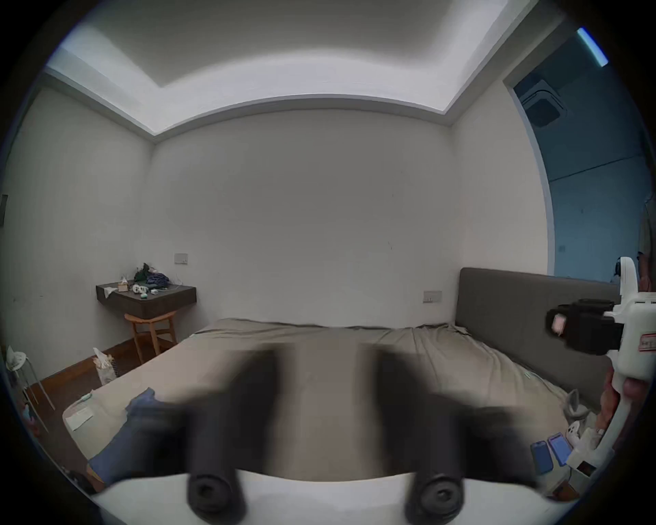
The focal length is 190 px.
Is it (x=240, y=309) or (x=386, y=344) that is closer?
(x=386, y=344)

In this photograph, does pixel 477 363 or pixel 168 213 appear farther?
pixel 168 213

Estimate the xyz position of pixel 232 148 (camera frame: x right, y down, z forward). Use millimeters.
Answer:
(-852, -1017, 1392)

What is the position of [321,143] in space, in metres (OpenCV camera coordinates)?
(-0.053, -0.970, 1.381)

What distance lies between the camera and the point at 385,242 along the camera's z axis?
55.37 inches

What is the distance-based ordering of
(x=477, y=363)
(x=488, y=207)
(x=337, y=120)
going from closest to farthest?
(x=477, y=363)
(x=488, y=207)
(x=337, y=120)

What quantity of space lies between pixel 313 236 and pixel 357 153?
29.76 inches

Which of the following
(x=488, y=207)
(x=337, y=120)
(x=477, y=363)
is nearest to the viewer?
(x=477, y=363)

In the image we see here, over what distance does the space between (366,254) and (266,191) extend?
91.2 cm

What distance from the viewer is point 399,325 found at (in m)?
1.433

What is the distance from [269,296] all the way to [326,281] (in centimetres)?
46.1

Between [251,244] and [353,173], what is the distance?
3.134 feet

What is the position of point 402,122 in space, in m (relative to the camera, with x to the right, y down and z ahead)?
(0.670, -1.261, 1.360)

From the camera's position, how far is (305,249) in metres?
1.419

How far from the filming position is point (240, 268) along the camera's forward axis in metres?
1.435

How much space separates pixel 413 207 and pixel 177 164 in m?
2.255

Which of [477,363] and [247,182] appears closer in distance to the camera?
[477,363]

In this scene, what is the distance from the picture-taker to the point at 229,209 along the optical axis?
1.416 meters

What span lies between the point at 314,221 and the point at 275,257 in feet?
1.312

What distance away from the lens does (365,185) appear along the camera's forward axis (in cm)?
139.0

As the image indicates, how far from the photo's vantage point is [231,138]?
1388 millimetres

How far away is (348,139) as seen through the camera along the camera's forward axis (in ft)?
4.516

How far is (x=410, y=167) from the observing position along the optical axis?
1.377 meters
